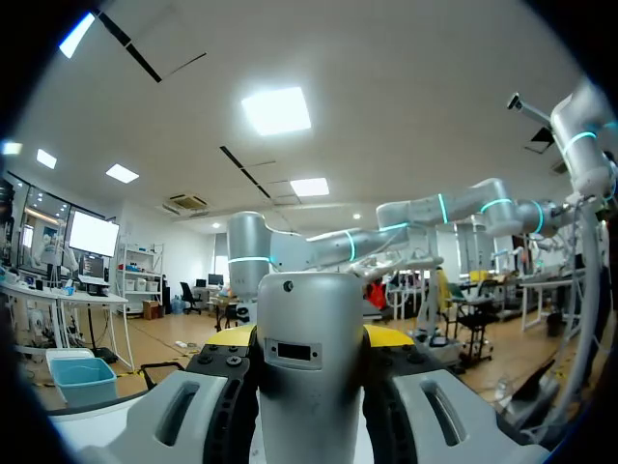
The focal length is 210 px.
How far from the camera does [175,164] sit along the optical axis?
240.4cm

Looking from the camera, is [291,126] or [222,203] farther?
[222,203]

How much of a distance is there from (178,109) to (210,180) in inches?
64.20

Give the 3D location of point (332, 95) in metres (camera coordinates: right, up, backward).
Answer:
(0.180, 1.378, -1.597)

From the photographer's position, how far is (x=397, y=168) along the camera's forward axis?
9.368 ft

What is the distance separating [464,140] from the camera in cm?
192.0

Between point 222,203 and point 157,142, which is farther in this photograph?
point 222,203

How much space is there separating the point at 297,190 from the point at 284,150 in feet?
3.978

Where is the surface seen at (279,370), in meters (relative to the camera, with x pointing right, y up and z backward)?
(-0.015, -0.057, -0.075)

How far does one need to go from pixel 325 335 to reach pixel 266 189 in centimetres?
374.7

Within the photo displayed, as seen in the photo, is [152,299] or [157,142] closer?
[157,142]

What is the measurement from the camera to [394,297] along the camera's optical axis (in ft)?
15.207

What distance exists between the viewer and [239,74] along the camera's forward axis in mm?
1264

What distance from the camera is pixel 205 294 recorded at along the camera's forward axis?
498.9 cm

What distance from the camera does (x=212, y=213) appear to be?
4427 millimetres

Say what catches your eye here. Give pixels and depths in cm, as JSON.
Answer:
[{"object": "probe", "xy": [311, 378], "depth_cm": 7.2}]

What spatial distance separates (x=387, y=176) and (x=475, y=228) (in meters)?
2.783

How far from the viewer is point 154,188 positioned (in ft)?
9.665
